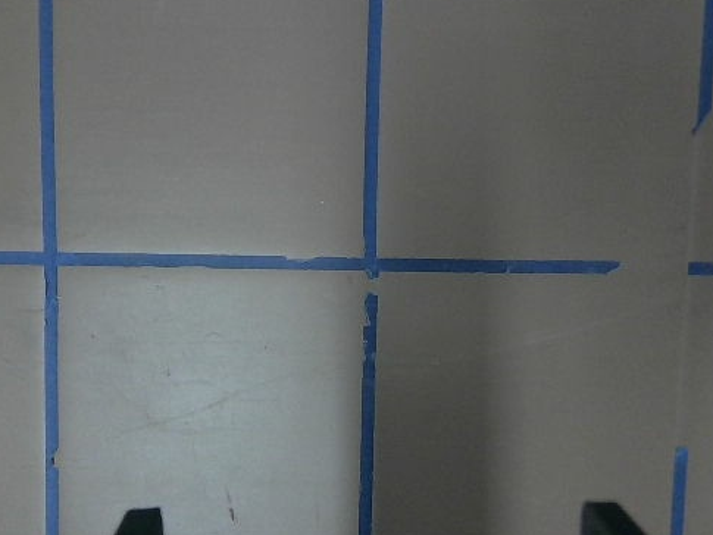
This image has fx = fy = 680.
### How far is the point at <278, 424> from where the picture was taken (cm)?
51.9 cm

### how far is the point at <16, 235> from the point at <278, 424> in real life
(in cm)
24.4 cm

### How far is the point at <280, 16> from where the picture was taken (cm)?
49.9 cm

### Depth to the point at <696, 446>, please. (in cm)
53.8 cm

### the depth at the point at <385, 435> (cm)?
52.4 cm

### how far away is the point at <149, 118> from the camera in this shot
(in cm)
49.8 cm

### Guess how far the point at <16, 235> is from the lens. (in cm)
49.9 cm

### From the camera, how far is the point at <359, 396> (cm)?
52.1 cm

